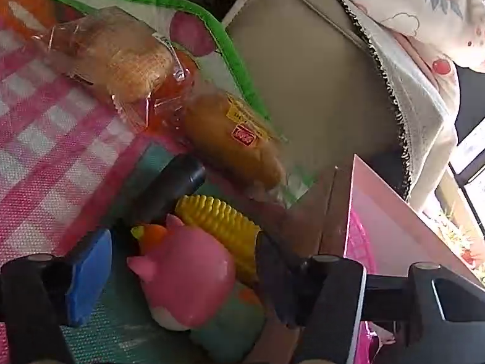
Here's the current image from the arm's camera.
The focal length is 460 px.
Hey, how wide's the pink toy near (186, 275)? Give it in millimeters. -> Around 38 mm.
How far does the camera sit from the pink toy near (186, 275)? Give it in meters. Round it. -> Around 0.18 m.
